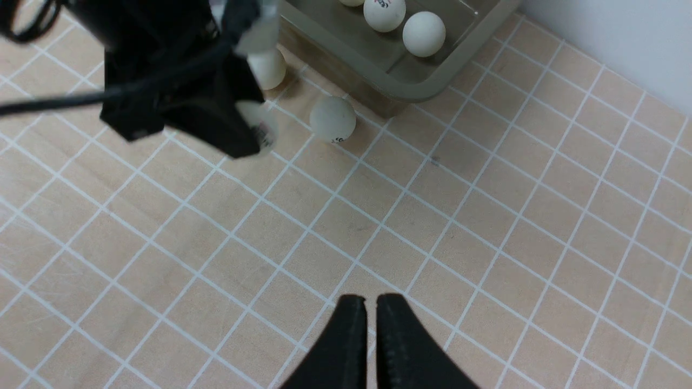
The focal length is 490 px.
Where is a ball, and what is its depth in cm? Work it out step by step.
Position in the image: (424, 27)
Edges: (403, 34), (445, 34)
Span in the image = 445 - 403 = 42 px
Physical span ≈ 3.9 cm
Distance from the camera = focal length * physical span / span in the image = 490 * 3.9 / 42 = 45.5 cm
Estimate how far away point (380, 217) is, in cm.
41.7
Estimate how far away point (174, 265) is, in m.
0.382
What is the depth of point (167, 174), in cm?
40.8
